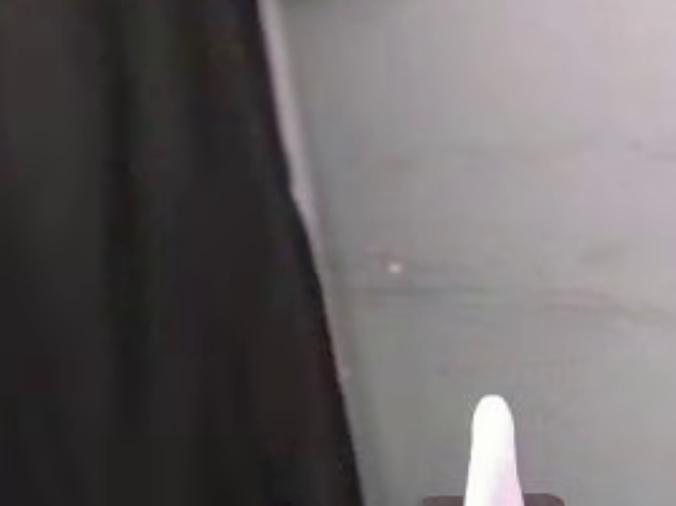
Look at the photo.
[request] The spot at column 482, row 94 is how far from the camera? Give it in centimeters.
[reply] 87.1 cm
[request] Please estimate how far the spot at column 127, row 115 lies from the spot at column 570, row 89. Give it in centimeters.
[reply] 43.1 cm
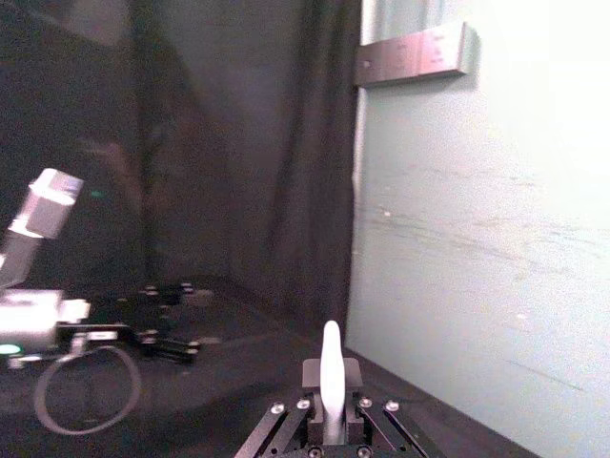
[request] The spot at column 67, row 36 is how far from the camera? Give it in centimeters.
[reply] 68.8 cm
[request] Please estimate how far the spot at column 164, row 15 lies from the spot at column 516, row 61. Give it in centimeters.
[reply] 68.3 cm
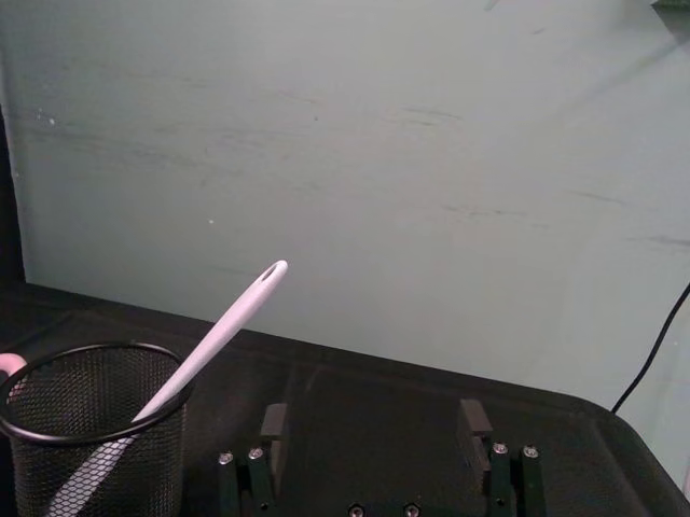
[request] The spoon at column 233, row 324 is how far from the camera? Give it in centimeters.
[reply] 21.2 cm
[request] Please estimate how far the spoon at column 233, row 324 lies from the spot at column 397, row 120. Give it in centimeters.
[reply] 58.8 cm
